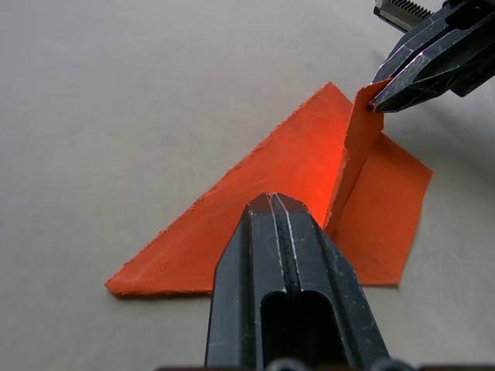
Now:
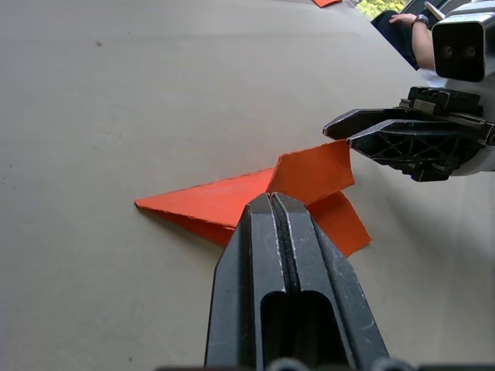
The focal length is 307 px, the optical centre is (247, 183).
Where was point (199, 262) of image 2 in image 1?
[185, 319]
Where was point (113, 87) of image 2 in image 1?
out of view
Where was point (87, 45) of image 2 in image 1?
out of view
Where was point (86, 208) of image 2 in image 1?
out of view
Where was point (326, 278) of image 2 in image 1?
on the gripper
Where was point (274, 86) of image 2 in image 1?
out of view
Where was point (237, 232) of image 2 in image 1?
on the gripper
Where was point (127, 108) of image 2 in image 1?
out of view
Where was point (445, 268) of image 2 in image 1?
out of view
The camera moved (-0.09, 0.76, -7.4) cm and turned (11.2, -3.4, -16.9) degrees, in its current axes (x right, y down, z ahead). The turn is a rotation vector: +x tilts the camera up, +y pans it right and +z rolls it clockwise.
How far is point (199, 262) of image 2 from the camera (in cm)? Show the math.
Match in image 1: (185, 319)
Lens distortion: small
Corrected for the turn = (185, 319) rotated by (-11.2, 3.4, 16.9) degrees = (149, 370)
Parallax in y = 370 - 262 = 108 px
Pixels from centre = 370 - 183 = 187 px
Depth = (focal length × move down - pixels from centre × move ahead) / parallax = (307 × 0.76 - 187 × (-7.4)) / 108 = (233.32 - (-1383.8)) / 108 = 1617.12 / 108 = 15.0 cm
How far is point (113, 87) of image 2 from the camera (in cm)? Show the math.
Match in image 1: out of view, so can't triangulate
Estimated depth ≈ 18.9 cm
